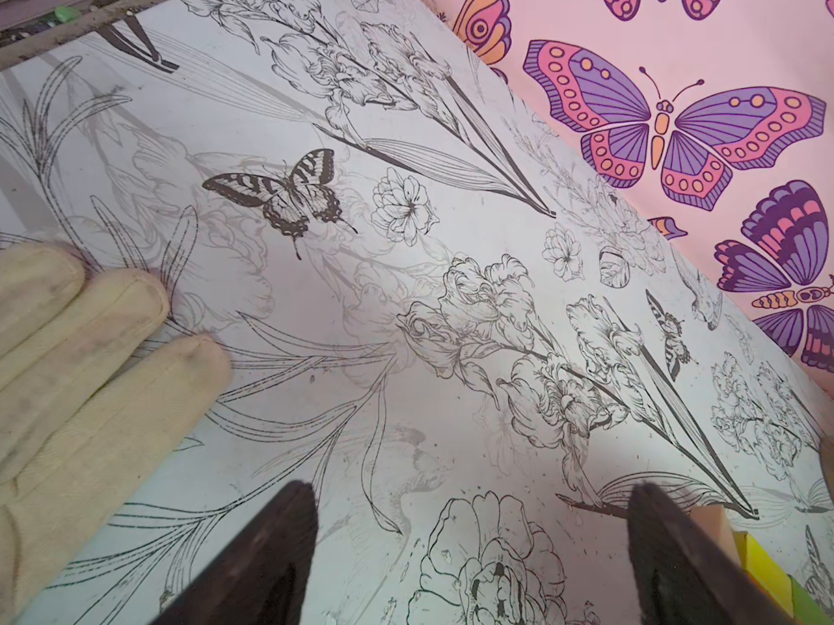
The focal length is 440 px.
Question: How much approach distance remains between the fingertips and the cream glove located at [12, 458]?
Answer: 4.7 cm

Question: How far laterally do the gripper fingers have to travel to be aligned with the cream glove located at [12, 458]?
Answer: Left: 16.5 cm

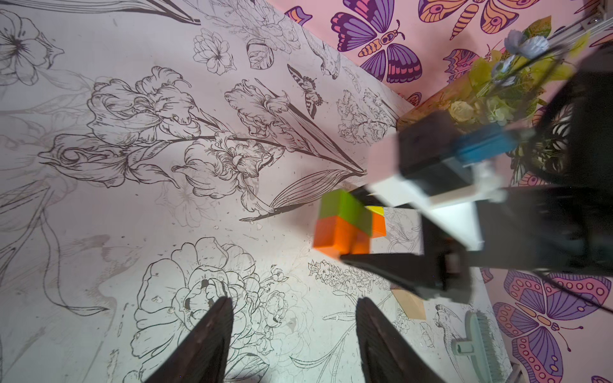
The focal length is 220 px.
Question: How much approach distance remains between the fingertips and the green brick located at [339, 204]?
Answer: 12.5 cm

Question: How far laterally do the gripper fingers have to travel to be aligned with the orange brick located at [335, 232]?
Answer: Right: 3.7 cm

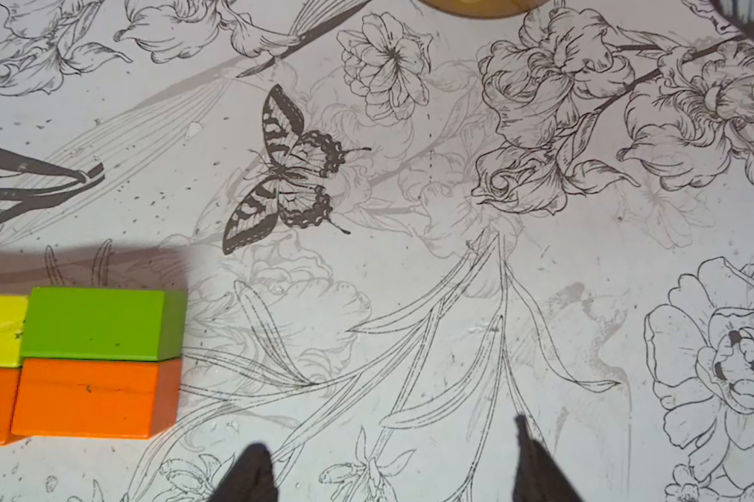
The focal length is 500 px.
Question: How much approach distance remains between the fingertips and the orange brick located at [80, 398]?
Answer: 9.5 cm

Question: How far laterally do the gripper fingers have to travel to be aligned with the orange brick located at [80, 398]?
Answer: Left: 13.9 cm

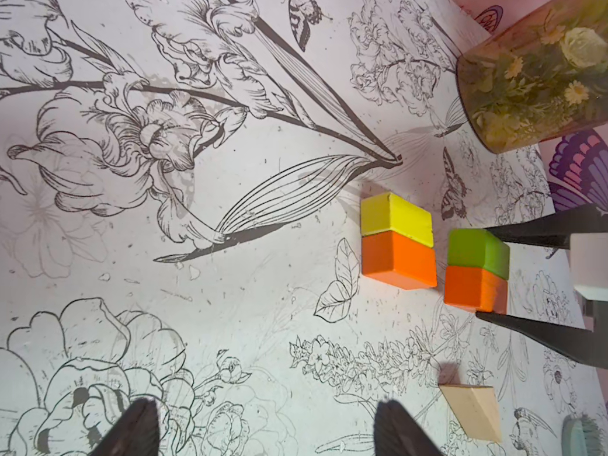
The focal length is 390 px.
Question: How much approach distance remains between the fingertips and the orange brick located at [399, 261]?
Answer: 18.3 cm

Question: How far laterally do the gripper fingers have to travel to be aligned with the yellow block located at [388, 212]?
Answer: Right: 9.1 cm

